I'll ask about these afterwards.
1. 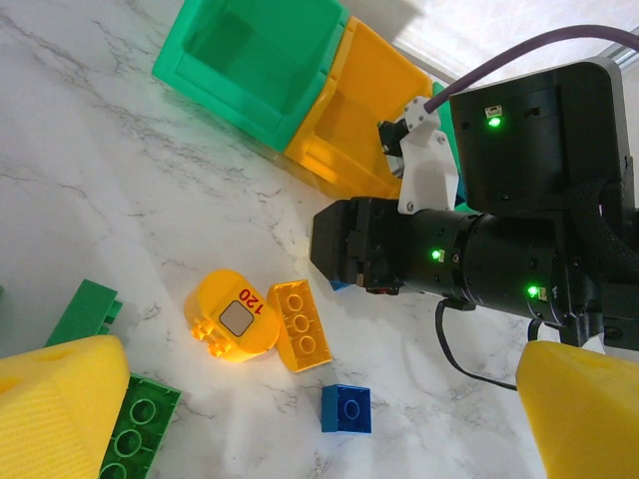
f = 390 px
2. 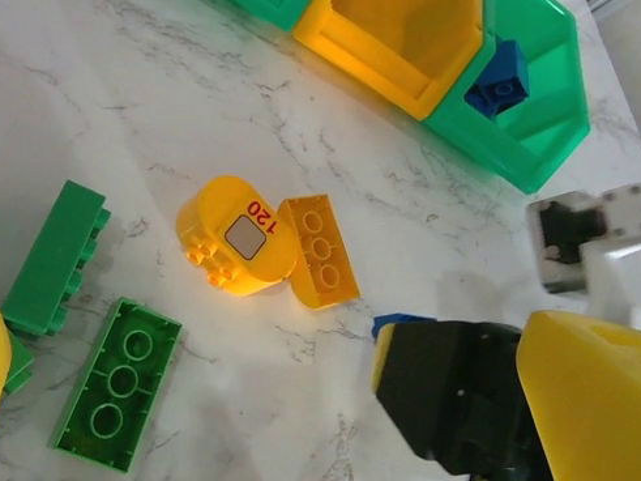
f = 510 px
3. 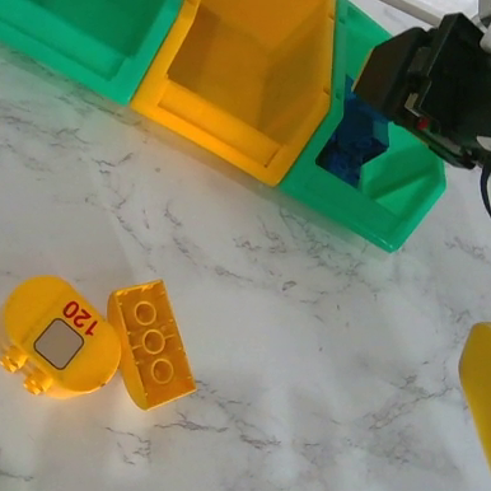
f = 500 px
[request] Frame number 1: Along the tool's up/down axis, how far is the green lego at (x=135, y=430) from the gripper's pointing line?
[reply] down by 118mm
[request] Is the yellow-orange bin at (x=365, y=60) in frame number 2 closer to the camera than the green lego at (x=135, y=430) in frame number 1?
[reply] no
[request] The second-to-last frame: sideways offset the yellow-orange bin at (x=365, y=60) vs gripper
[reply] right by 69mm
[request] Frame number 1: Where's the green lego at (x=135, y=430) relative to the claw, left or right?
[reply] left
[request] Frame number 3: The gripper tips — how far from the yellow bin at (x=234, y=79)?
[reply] 354mm
